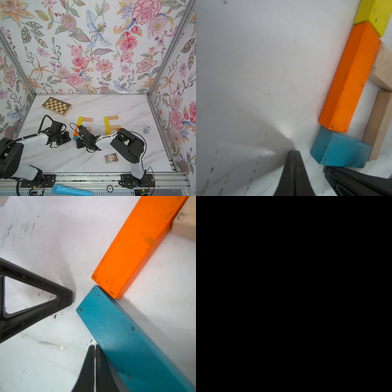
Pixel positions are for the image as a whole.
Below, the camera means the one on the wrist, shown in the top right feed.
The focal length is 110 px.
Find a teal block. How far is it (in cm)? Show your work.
Location: (340, 152)
Endpoints: (334, 166), (346, 135)
Size in the image = √((346 - 334)² + (166 - 135)²) = 33 px
Real size ≈ 3.1 cm
Depth = focal length × real size / size in the image = 110 × 3.1 / 33 = 10.3 cm
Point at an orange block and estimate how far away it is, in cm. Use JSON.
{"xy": [350, 79], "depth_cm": 9.2}
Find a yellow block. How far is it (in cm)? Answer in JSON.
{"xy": [374, 15], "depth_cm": 8.8}
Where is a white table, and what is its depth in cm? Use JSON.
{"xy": [223, 84], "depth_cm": 6.1}
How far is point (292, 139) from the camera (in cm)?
9.3
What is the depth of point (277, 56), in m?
0.072
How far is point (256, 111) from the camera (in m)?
0.073
